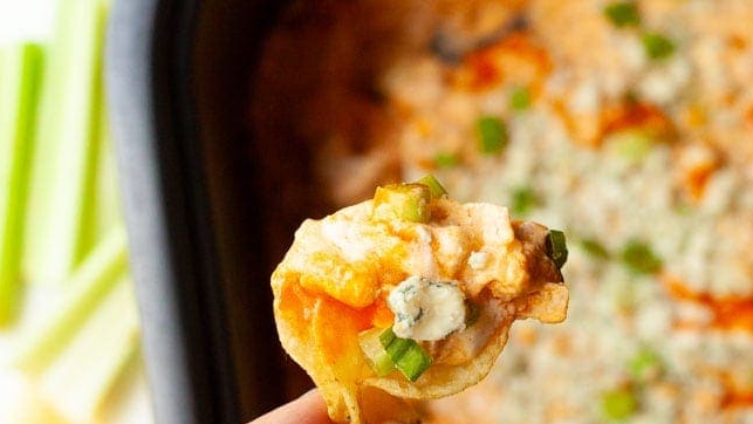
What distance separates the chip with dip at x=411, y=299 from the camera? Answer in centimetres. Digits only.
37.8
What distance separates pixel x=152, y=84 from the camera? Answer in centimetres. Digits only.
46.5
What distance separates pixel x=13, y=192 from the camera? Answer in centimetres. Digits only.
55.2
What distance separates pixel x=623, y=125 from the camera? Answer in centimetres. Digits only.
55.1
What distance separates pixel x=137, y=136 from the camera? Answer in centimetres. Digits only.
45.9
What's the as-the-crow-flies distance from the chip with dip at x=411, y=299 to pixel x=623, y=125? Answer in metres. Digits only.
0.189
